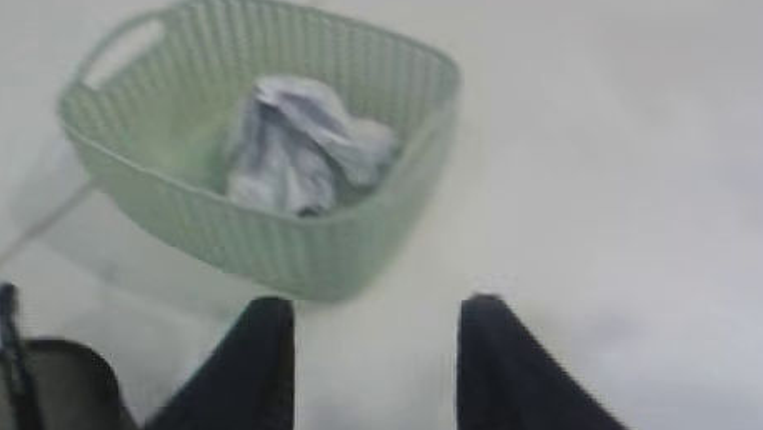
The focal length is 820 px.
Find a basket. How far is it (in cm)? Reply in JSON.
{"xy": [145, 120], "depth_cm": 52.8}
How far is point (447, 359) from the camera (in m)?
0.42
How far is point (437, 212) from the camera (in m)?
0.50
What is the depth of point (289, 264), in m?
0.42
